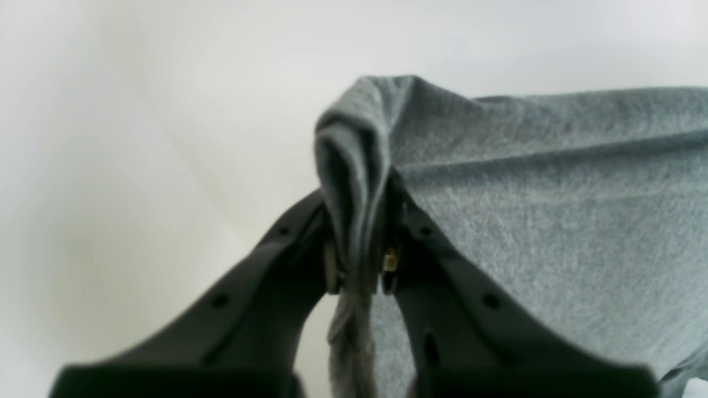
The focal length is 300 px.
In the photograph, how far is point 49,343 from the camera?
0.432 m

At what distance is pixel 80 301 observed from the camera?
0.473m

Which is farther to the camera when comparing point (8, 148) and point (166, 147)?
point (166, 147)

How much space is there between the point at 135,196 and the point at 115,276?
0.471ft

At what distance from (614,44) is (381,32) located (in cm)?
36.5

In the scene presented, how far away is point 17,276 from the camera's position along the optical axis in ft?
1.326

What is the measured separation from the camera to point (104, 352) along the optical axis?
499 mm

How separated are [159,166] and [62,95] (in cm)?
18.0

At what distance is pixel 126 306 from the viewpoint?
53.7 cm

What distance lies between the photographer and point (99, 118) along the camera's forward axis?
521 mm

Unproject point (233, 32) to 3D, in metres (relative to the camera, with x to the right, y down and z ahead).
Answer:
(-0.200, -0.279, 0.510)

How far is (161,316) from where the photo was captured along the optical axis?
597mm

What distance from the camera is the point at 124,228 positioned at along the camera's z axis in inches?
21.40

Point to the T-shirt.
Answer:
(543, 222)

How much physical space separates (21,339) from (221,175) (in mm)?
400

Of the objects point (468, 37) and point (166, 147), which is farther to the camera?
point (166, 147)

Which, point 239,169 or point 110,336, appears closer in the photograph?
point 110,336

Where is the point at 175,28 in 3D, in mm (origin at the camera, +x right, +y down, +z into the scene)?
(-296, -283, 508)
